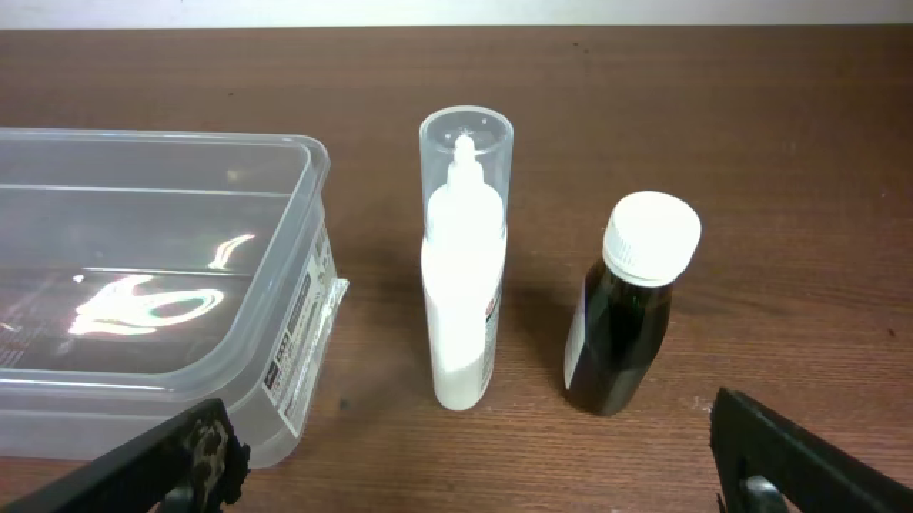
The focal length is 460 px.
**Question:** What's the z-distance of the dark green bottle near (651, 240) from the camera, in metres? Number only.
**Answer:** 0.154

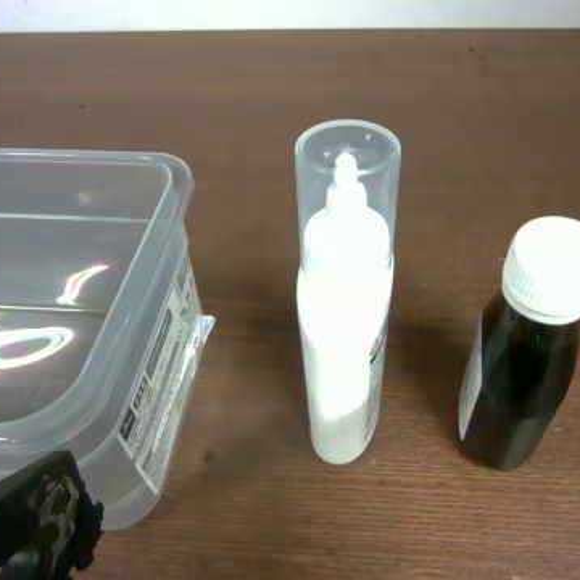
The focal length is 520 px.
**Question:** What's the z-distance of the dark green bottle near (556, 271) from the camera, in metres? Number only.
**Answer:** 0.154

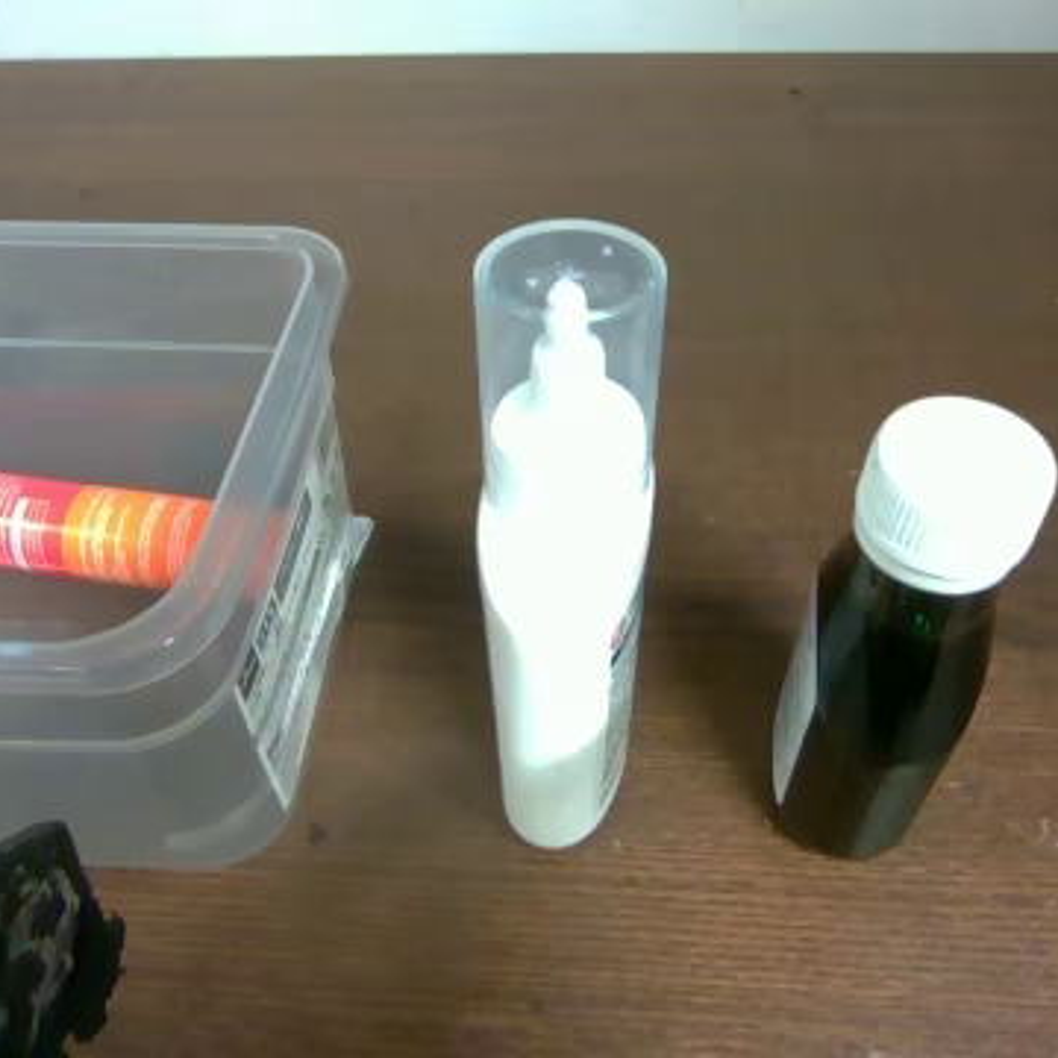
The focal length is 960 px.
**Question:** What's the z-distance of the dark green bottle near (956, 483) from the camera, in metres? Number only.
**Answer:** 0.154

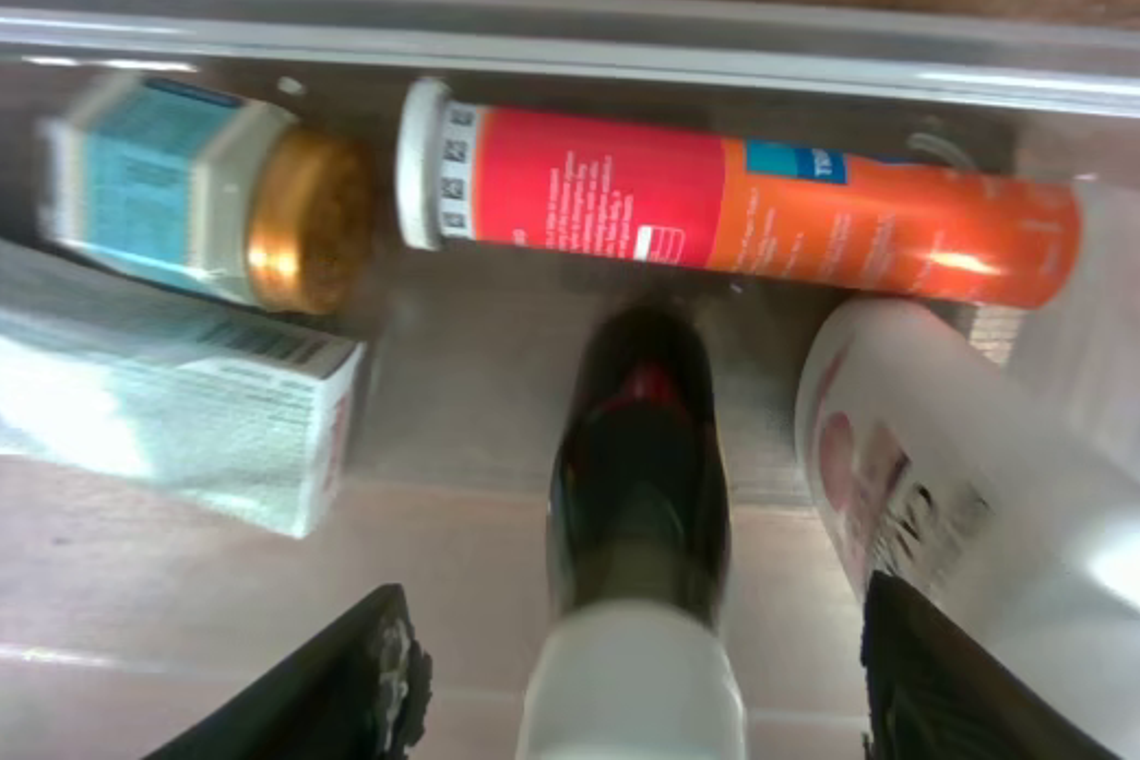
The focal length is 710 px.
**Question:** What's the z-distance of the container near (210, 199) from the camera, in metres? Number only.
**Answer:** 0.133

